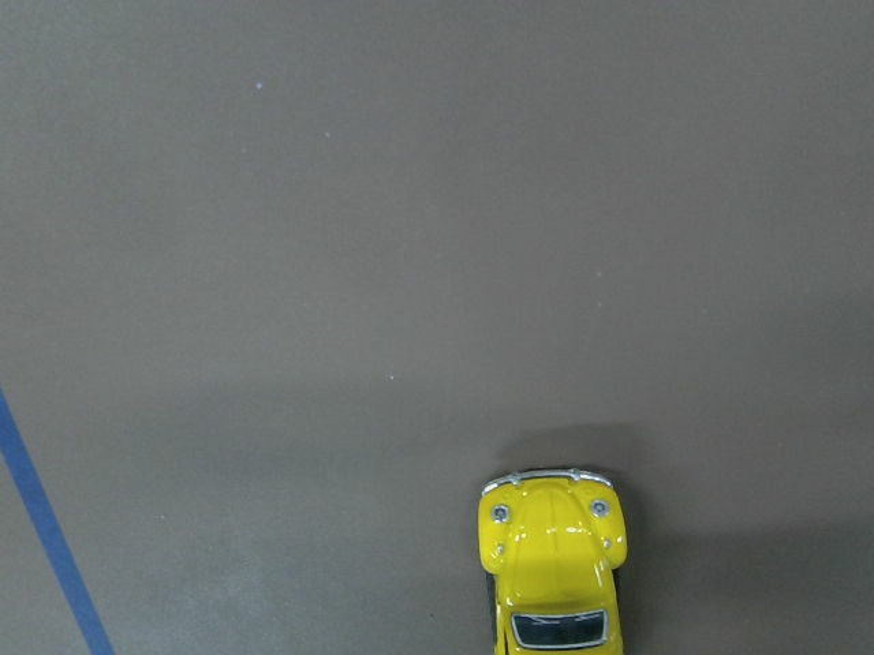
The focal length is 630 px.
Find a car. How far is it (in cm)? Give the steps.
Pixel: (553, 539)
Edge pixels: (481, 561), (623, 561)
Size in the image = 623 - 481 = 142 px
True size: about 4.5 cm
Distance from the camera = focal length * true size / size in the image = 630 * 4.5 / 142 = 20.0 cm
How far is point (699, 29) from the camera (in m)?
0.169
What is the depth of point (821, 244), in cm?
18.7
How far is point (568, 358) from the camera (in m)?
0.204
